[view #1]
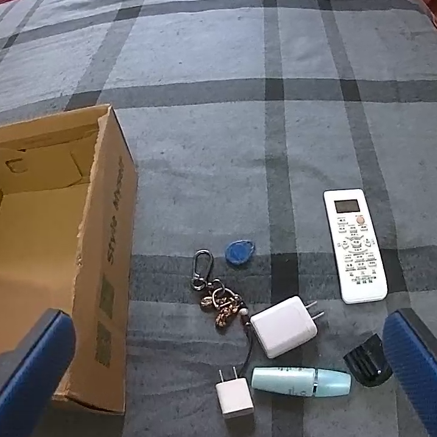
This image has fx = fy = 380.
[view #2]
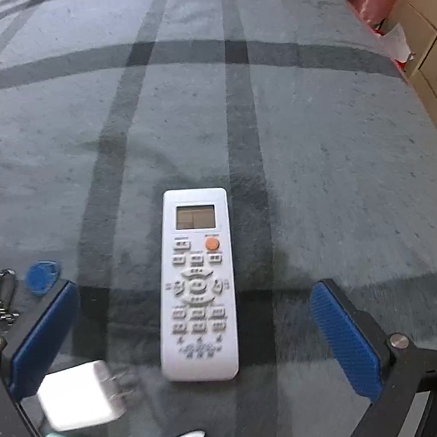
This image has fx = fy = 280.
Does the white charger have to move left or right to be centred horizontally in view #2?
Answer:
Right.
